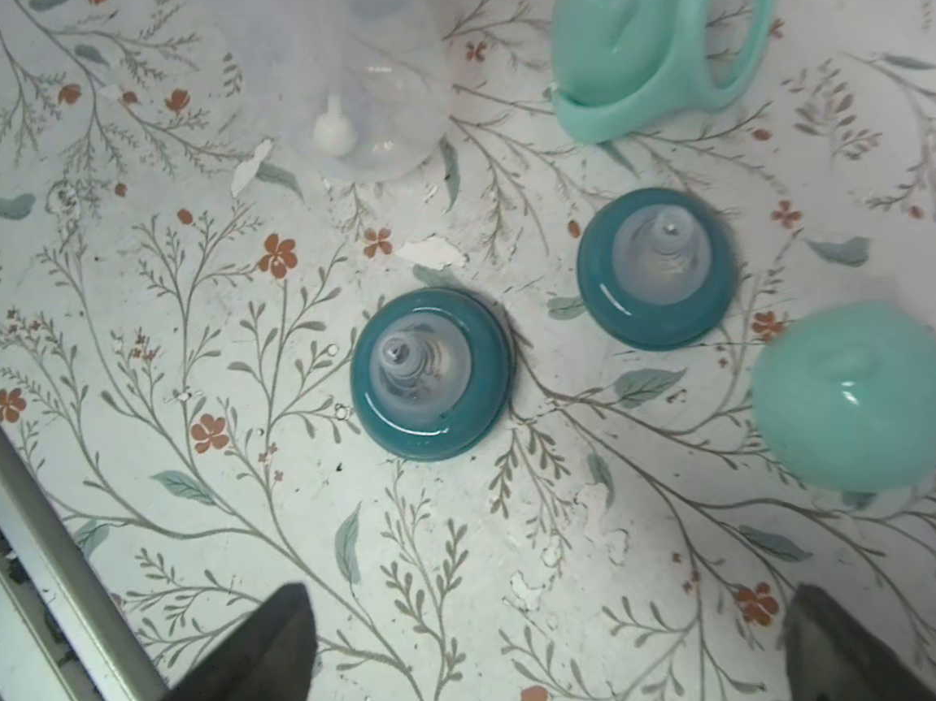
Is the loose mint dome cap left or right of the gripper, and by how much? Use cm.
10.3 right
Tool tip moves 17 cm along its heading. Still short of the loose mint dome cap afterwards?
No.
